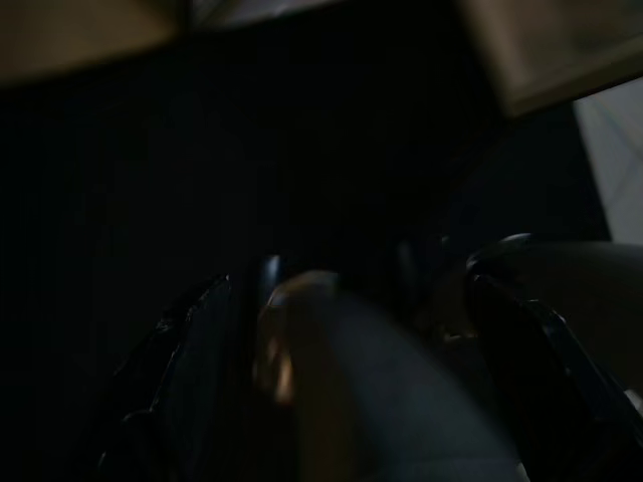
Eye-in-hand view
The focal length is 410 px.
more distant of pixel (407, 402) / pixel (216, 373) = pixel (407, 402)
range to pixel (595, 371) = 2.7 in
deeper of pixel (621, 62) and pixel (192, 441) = pixel (621, 62)
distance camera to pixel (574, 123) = 29.7 in
